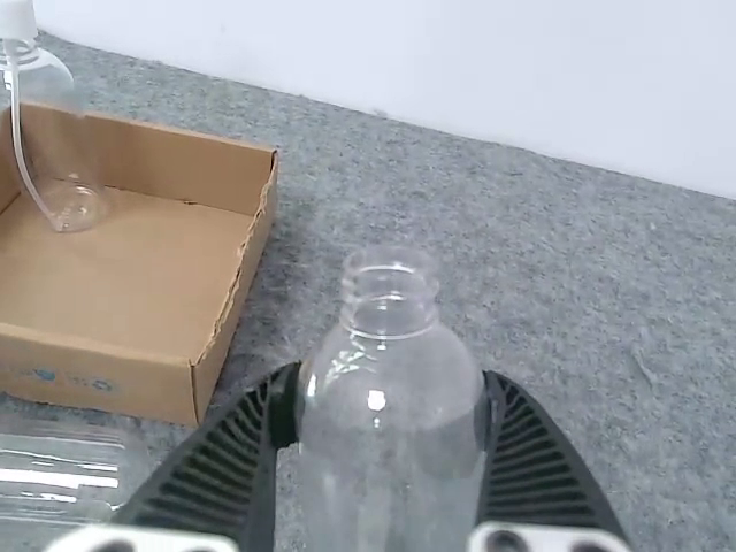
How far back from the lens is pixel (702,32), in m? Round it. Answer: 0.45 m.
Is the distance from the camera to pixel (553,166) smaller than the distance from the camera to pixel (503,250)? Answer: No.
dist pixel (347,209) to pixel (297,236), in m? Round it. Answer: 0.06 m.
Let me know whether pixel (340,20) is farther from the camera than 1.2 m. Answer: No.
